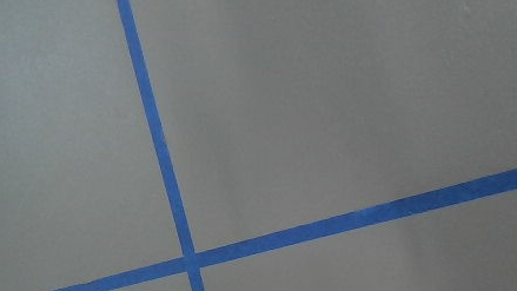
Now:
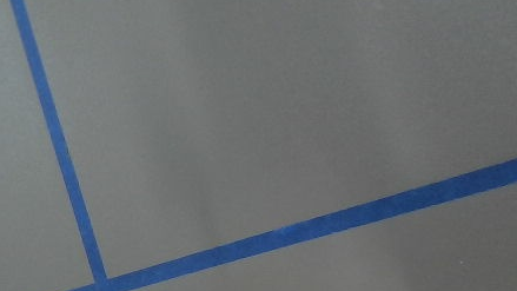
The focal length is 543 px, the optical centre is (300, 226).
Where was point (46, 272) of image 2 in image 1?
[137, 246]
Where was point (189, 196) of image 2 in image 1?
[276, 178]
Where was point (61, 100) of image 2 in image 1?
[159, 89]
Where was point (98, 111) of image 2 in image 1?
[194, 99]
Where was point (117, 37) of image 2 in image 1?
[214, 32]
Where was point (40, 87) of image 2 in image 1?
[140, 77]
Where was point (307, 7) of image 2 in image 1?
[397, 6]
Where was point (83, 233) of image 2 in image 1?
[174, 211]
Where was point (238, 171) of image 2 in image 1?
[324, 156]
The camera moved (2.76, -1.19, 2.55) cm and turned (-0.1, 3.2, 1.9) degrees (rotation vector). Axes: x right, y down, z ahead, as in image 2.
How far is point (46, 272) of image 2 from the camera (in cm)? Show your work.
Match in image 1: (137, 246)
Lens distortion: small
With the camera's turn undone = (137, 246) rotated by (0.1, -3.2, -1.9) degrees = (104, 251)
Parallax in x = 104 − 46 = 58 px
Pixels from centre = 104 − 300 = -196 px
Depth = (focal length × move right − pixels from centre × move ahead) ÷ parallax = (543 × 2.76 − (-196) × 2.55) ÷ 58 = (1498.68 − (-499.8)) ÷ 58 = 1998.48 ÷ 58 = 34.5 cm
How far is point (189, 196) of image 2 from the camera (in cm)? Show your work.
Match in image 1: (276, 178)
Lens distortion: small
With the camera's turn undone = (276, 178) rotated by (0.1, -3.2, -1.9) degrees = (244, 178)
Parallax in x = 244 − 189 = 55 px
Pixels from centre = 244 − 300 = -56 px
Depth = (focal length × move right − pixels from centre × move ahead) ÷ parallax = (543 × 2.76 − (-56) × 2.55) ÷ 55 = (1498.68 − (-142.8)) ÷ 55 = 1641.48 ÷ 55 = 29.8 cm
